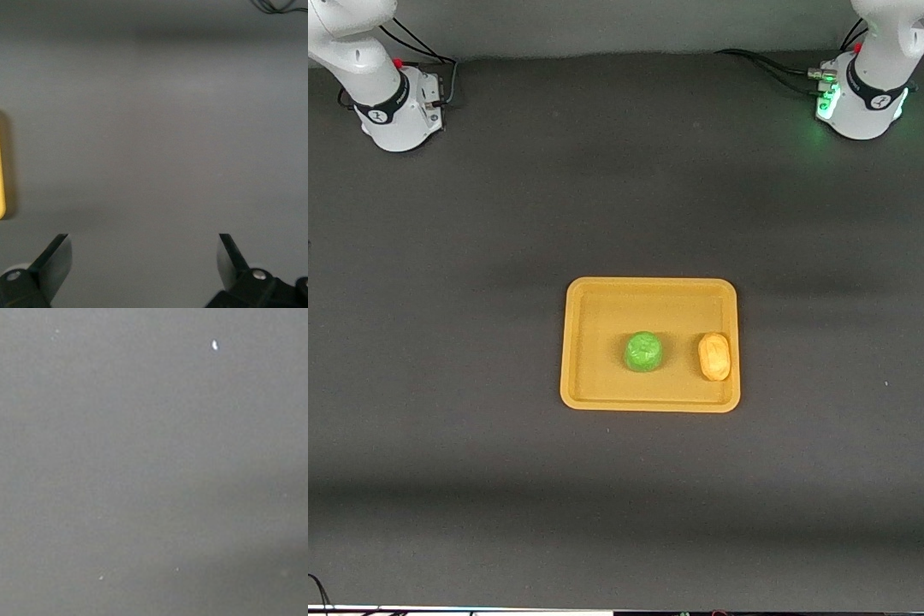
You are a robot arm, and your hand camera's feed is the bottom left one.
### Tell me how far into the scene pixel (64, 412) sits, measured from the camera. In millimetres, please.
Roughly 492 mm.

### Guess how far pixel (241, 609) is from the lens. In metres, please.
Roughly 0.516 m.

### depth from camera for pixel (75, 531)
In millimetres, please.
Roughly 510 mm.

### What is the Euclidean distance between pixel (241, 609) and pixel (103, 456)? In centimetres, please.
Roughly 18.1 cm.

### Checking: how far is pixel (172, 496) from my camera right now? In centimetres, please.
Roughly 50.0 cm.

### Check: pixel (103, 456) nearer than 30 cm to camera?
No.

